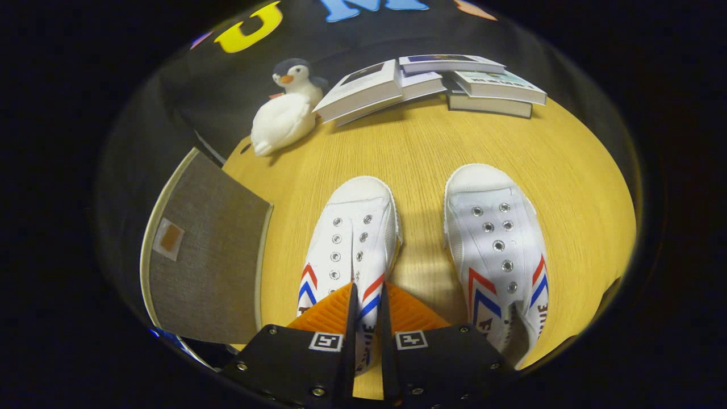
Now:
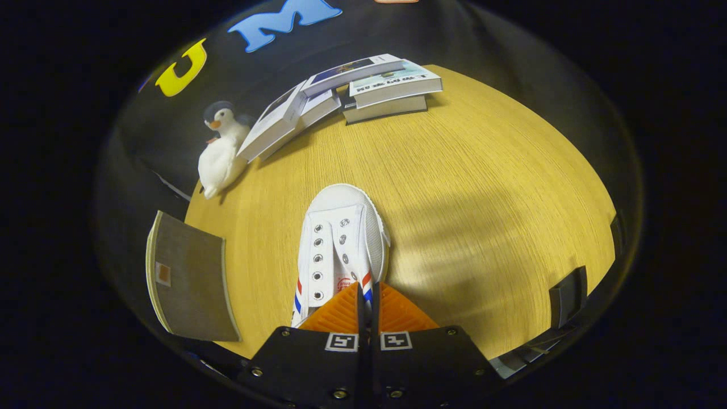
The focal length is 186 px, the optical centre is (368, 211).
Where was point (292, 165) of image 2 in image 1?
[386, 135]
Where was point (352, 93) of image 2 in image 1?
[467, 80]
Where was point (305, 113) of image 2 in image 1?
[407, 86]
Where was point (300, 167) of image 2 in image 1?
[399, 139]
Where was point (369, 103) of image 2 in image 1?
[481, 95]
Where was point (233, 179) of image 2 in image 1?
[296, 138]
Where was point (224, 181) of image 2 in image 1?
[285, 139]
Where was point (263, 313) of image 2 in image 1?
hidden
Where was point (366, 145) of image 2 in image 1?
[481, 134]
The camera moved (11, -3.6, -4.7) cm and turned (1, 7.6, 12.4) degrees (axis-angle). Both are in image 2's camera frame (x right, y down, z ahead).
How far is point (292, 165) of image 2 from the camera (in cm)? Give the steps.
In image 1: (386, 135)
Lens distortion: too large to triangulate
Estimated depth ≈ 33.4 cm
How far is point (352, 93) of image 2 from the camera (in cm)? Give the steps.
In image 1: (467, 80)
Lens distortion: too large to triangulate
Estimated depth ≈ 26.6 cm
